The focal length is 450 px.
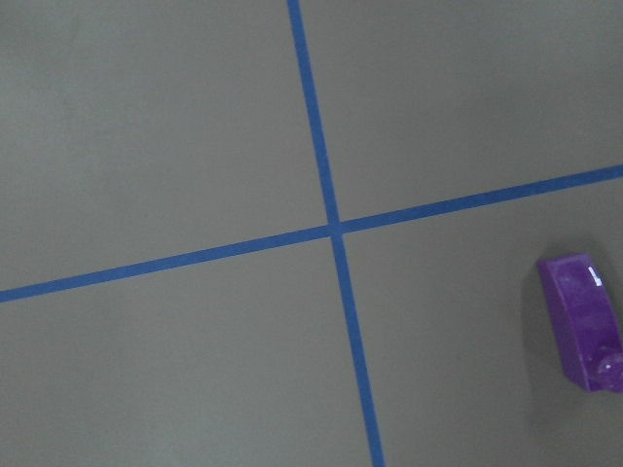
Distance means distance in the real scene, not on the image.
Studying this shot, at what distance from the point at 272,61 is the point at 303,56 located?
2.7cm

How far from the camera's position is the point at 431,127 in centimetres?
36.7

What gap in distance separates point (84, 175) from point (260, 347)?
0.214m

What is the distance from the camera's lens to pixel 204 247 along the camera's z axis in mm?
384

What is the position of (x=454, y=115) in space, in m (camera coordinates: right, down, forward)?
(0.115, -0.098, 0.366)

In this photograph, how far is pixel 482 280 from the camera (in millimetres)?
362

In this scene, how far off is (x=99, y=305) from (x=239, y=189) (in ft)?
0.522

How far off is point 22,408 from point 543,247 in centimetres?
46.3

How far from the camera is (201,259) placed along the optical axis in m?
0.384

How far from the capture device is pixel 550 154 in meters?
0.359

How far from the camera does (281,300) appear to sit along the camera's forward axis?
377 mm

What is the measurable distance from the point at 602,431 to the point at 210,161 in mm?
382

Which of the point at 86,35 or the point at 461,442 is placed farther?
the point at 86,35

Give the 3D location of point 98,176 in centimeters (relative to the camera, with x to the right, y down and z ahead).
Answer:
(-18.5, -5.2, 39.4)

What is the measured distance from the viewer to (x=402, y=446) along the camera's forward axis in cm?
36.6

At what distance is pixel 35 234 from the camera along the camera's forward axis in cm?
39.9

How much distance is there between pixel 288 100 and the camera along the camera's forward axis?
37.9cm

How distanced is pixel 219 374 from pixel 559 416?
0.275 meters

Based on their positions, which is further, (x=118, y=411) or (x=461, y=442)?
(x=118, y=411)

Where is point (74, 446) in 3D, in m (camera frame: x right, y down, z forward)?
(-0.207, 0.183, 0.392)
